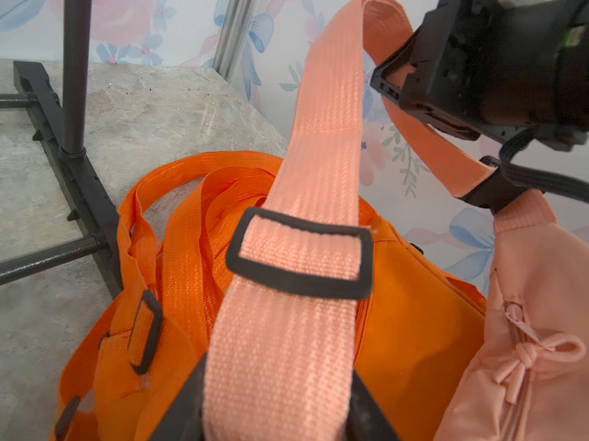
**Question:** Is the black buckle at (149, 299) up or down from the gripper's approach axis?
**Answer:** down

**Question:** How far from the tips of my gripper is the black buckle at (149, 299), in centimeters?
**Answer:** 9.1

